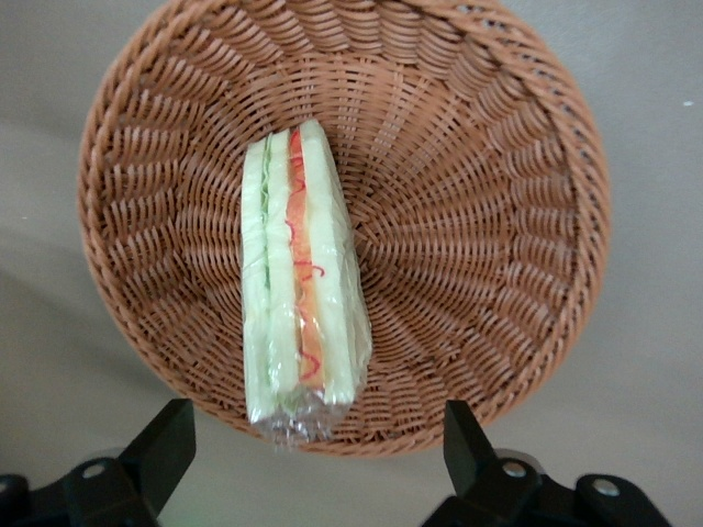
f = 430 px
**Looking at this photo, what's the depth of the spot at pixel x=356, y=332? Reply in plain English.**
The spot at pixel x=356, y=332 sits about 20.8 cm away.

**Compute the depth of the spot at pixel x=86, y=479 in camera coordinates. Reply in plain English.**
It's about 10.0 cm away.

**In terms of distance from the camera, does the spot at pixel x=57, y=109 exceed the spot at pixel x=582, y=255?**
yes

